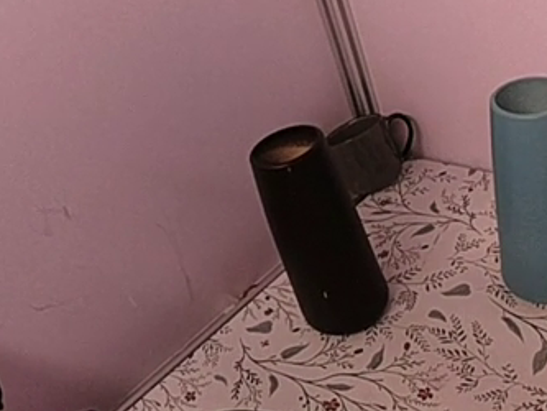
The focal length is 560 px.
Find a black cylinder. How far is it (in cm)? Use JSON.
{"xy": [329, 262], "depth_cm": 53.4}
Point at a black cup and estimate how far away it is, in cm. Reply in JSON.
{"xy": [367, 152], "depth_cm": 77.5}
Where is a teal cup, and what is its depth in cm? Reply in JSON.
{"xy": [537, 155], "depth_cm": 43.7}
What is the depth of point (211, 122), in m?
0.674
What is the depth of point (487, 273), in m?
0.595
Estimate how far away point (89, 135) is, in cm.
56.6
